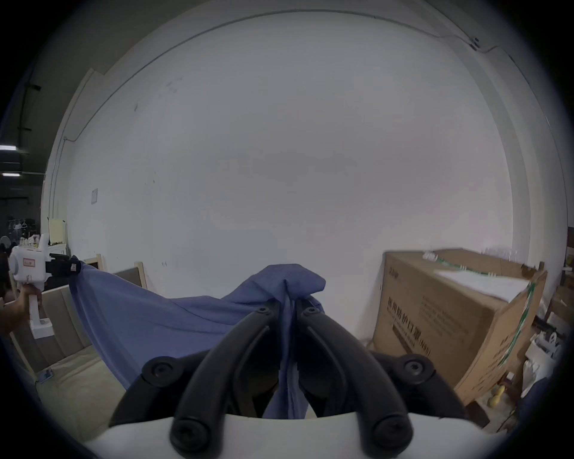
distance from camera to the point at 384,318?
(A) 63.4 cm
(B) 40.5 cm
A

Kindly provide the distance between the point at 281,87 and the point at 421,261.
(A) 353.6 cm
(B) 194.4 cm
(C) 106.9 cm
C

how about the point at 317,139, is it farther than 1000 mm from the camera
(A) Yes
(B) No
B

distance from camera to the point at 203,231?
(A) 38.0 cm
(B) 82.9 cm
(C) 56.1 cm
B

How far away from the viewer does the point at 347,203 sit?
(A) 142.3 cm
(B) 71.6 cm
B

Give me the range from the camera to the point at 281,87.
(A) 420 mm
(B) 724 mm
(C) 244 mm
B

